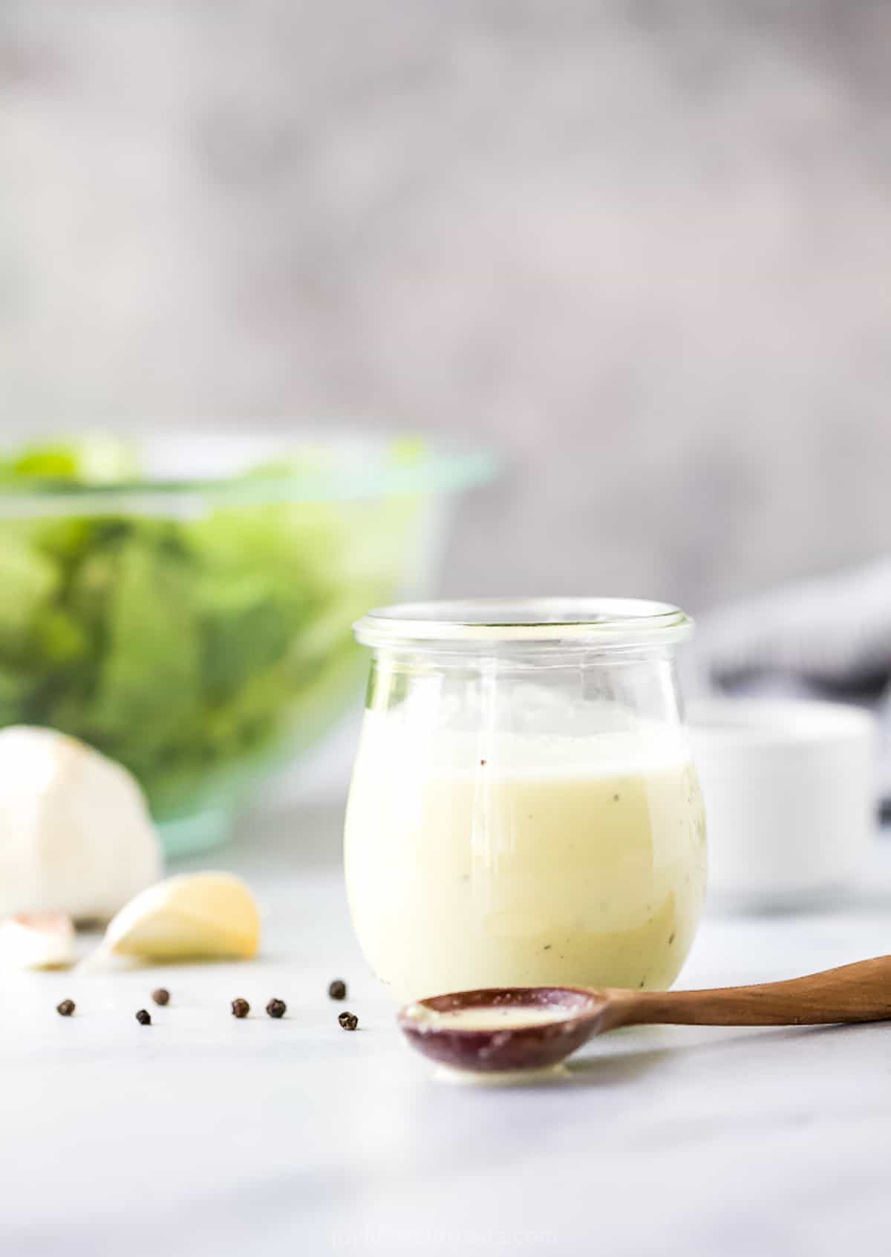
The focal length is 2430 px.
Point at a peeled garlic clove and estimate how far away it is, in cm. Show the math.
Position in the image: (188, 921)
Endpoints: (106, 932), (258, 912)
Apparent span = sqrt((258 - 106)**2 + (932 - 912)**2) = 153 px
Physical span ~ 3.4 cm
Depth = focal length * physical span / apparent span = 2430 * 3.4 / 153 = 54.0 cm
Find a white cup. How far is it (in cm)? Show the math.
Position in the image: (783, 797)
Endpoints: (776, 702), (793, 905)
Apparent span = sqrt((793 - 776)**2 + (905 - 702)**2) = 204 px
Physical span ~ 4.9 cm
Depth = focal length * physical span / apparent span = 2430 * 4.9 / 204 = 58.4 cm
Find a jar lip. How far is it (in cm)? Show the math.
Position in the image: (524, 622)
Endpoints: (353, 625), (690, 622)
Apparent span = sqrt((690 - 353)**2 + (625 - 622)**2) = 337 px
Physical span ~ 6.8 cm
Depth = focal length * physical span / apparent span = 2430 * 6.8 / 337 = 49.0 cm
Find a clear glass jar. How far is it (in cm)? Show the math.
Position in the image: (523, 798)
Endpoints: (523, 983), (527, 602)
Apparent span = sqrt((527 - 523)**2 + (983 - 602)**2) = 381 px
Physical span ~ 7.4 cm
Depth = focal length * physical span / apparent span = 2430 * 7.4 / 381 = 47.2 cm
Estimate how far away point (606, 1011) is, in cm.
44.7
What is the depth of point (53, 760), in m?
0.585
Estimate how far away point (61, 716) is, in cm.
63.4
